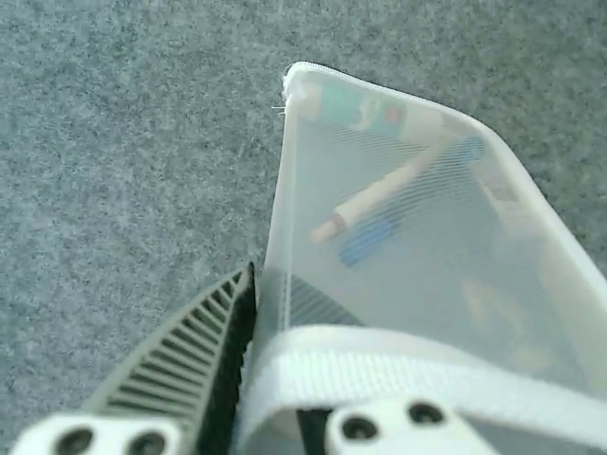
Question: Looking at this photo, is the spot at pixel (394,441) or the spot at pixel (62,301) farther from where the picture was taken?
Answer: the spot at pixel (62,301)

Question: More than 10 cm between the camera and the spot at pixel (603,265)? Return a boolean.
Answer: true

Question: Find the depth of the spot at pixel (462,245). I need it in cm.
Answer: 22.4 cm

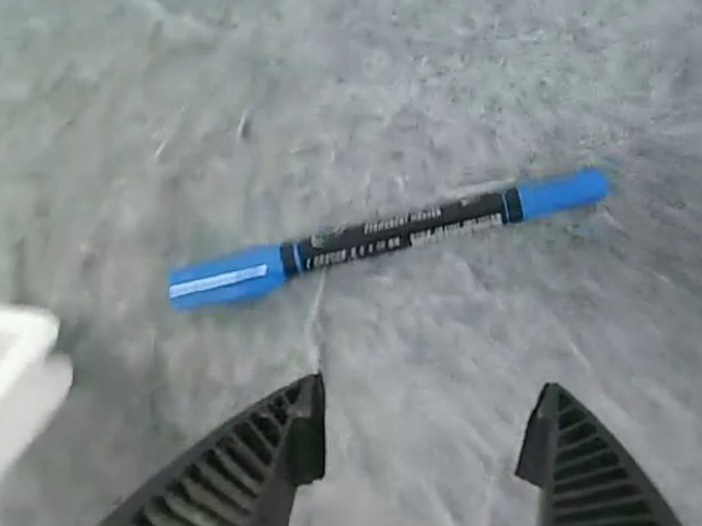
Question: Looking at this photo, is the spot at pixel (93,33) or the spot at pixel (400,499) farther from where the picture was taken?
Answer: the spot at pixel (93,33)

Question: More than 13 cm between the camera and the blue pen at pixel (391,239)? Return a boolean.
Answer: true

Question: Find the depth of the spot at pixel (416,285). I need it in cm.
Answer: 21.9 cm

